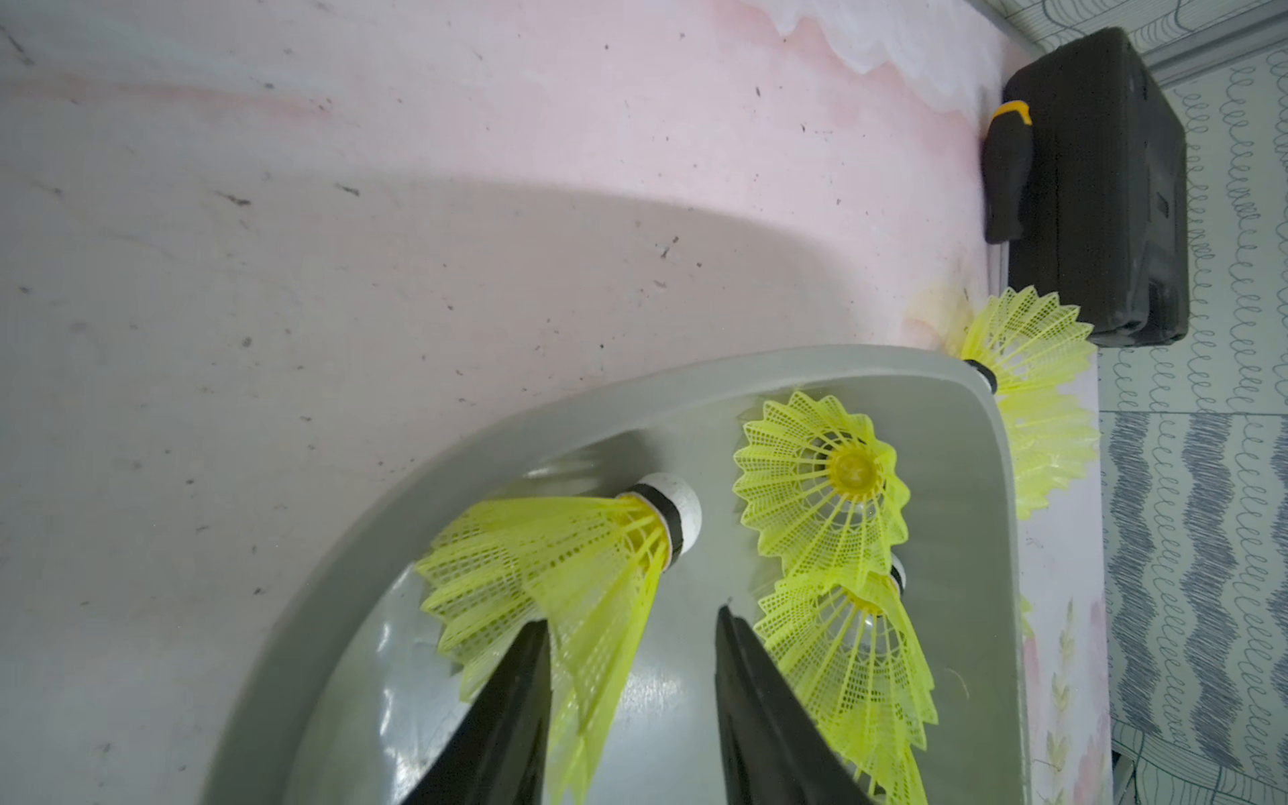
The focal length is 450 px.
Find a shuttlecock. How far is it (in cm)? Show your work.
Pixel: (820, 488)
Edge pixels: (817, 569), (826, 397)
Span in pixels = √((826 - 817)² + (569 - 397)²) = 172 px
Actual span ≈ 6.1 cm
Depth = focal length · actual span / span in pixels = 450 · 6.1 / 172 = 16.0 cm
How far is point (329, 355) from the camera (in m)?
0.111
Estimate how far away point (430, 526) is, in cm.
6.6
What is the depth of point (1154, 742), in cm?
52.1
